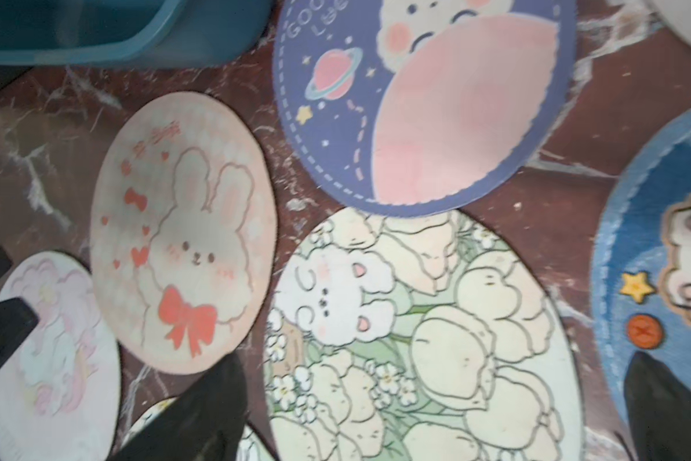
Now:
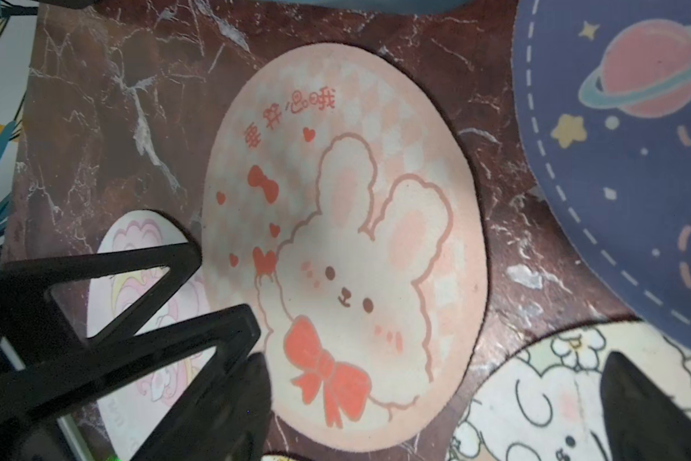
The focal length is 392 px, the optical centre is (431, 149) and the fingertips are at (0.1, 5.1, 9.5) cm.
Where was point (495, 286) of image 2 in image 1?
[281, 217]
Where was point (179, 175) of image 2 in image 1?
[70, 215]
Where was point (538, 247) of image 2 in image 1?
[300, 185]
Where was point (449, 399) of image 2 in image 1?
[263, 300]
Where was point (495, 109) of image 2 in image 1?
[271, 112]
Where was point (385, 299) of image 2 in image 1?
[220, 249]
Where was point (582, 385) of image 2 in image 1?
[326, 255]
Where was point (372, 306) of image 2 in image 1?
[213, 257]
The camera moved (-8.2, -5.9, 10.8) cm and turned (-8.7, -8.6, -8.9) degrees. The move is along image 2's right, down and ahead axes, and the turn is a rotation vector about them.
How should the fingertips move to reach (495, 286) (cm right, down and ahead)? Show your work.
Same point in image 1: (281, 217)
Lens distortion: small
Without the rotation = (281, 217) rotated by (8.7, 8.6, 8.9) degrees = (343, 137)
Parallax in x = 343 - 495 = -152 px
Pixels from centre = 343 - 431 = -88 px
Depth = (focal length * move right - pixels from centre * move ahead) / parallax = (392 * (-8.2) - (-88) * 10.8) / (-152) = (-3214.4 - (-950.4)) / (-152) = -2264 / (-152) = 14.9 cm
Right of the camera: about 2.5 cm
Down from the camera: about 4.9 cm
Offset = (right, down, depth) - fingertips = (2.5, 4.9, 14.9) - (0.1, 5.1, 9.5) = (2.4, -0.2, 5.4) cm
Is that point where the fingertips would close? no
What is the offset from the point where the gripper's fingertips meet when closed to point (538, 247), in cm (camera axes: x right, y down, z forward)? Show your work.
Same point in image 1: (300, 185)
Lens distortion: small
Without the rotation = (300, 185) rotated by (8.7, 8.6, 8.9) degrees = (363, 110)
Parallax in x = 363 - 538 = -175 px
Pixels from centre = 363 - 431 = -68 px
Depth = (focal length * move right - pixels from centre * move ahead) / parallax = (392 * (-8.2) - (-68) * 10.8) / (-175) = (-3214.4 - (-734.4)) / (-175) = -2480 / (-175) = 14.2 cm
Right of the camera: about 3.9 cm
Down from the camera: about 3.3 cm
Offset = (right, down, depth) - fingertips = (3.9, 3.3, 14.2) - (0.1, 5.1, 9.5) = (3.8, -1.8, 4.7) cm
Is that point where the fingertips would close? no
